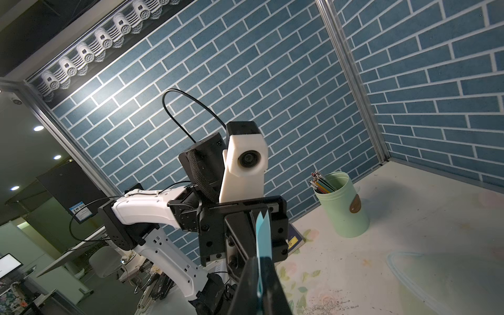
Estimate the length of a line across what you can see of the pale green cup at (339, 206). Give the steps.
True size ~ 9.7 cm
Edges: (327, 214), (358, 196)
Size in the image = sqrt((358 - 327)**2 + (214 - 196)**2) = 36 px
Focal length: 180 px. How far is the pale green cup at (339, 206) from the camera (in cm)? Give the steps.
Distance = focal length * true size / size in the image = 180 * 9.7 / 36 = 48.5 cm
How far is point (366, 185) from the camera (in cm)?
66.3
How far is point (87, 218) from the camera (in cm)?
74.4
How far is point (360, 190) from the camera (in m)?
0.659
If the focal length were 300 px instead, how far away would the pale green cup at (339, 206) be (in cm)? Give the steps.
Distance = focal length * true size / size in the image = 300 * 9.7 / 36 = 80.8 cm
